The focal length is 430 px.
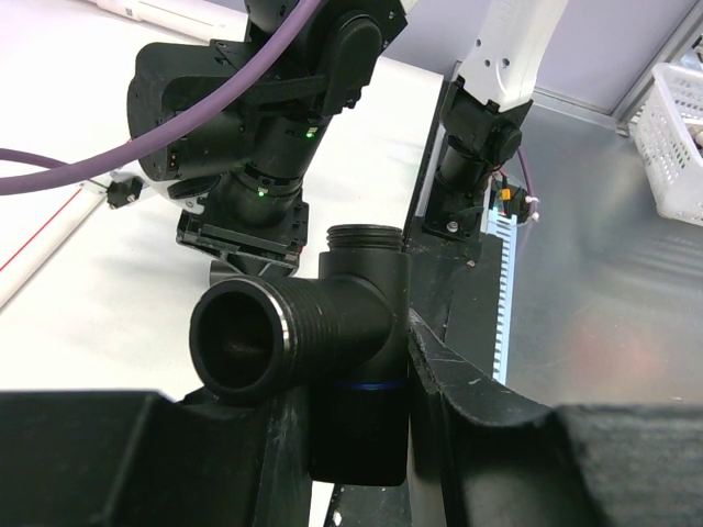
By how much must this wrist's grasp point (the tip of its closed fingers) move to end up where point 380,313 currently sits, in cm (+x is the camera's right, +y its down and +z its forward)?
(0.4, -0.8, -5.4)

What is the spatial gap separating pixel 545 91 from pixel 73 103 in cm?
71.7

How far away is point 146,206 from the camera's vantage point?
0.466 metres

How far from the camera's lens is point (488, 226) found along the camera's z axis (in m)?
0.537

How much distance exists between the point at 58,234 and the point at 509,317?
46.6 centimetres

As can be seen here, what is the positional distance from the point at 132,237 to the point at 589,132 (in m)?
0.693

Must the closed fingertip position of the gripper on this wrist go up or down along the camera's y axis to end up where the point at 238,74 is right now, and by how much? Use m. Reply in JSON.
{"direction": "up", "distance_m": 0.113}

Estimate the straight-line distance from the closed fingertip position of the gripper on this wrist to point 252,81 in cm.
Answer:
14.0

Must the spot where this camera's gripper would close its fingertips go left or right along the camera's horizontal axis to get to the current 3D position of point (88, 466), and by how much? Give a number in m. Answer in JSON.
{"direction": "left", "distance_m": 0.021}

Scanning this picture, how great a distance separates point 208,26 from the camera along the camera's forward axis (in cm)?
64.0

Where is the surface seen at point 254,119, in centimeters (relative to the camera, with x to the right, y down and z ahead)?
(-5.9, -8.3, 24.6)

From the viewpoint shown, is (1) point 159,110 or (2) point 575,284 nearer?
(1) point 159,110

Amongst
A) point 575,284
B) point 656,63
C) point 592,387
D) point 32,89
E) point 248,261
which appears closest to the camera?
point 248,261

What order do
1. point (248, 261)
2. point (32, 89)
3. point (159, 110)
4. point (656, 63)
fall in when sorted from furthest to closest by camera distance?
point (656, 63) > point (32, 89) > point (248, 261) > point (159, 110)

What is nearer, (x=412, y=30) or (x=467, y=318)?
(x=467, y=318)

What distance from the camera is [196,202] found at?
32.1 centimetres

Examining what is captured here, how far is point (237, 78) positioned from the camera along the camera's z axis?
21.0 centimetres

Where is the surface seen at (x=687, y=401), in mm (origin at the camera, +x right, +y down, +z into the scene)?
(342, 142, 440)

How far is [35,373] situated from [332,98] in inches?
12.97

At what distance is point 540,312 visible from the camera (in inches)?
18.68

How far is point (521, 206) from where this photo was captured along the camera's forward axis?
56.7cm

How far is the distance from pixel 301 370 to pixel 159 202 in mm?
466

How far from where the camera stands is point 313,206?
0.509 meters

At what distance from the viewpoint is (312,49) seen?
9.12 inches

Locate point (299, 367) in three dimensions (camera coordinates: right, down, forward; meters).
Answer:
(-0.009, 0.016, 0.065)

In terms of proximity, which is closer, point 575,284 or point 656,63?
point 575,284

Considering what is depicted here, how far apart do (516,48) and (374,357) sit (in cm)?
38.8
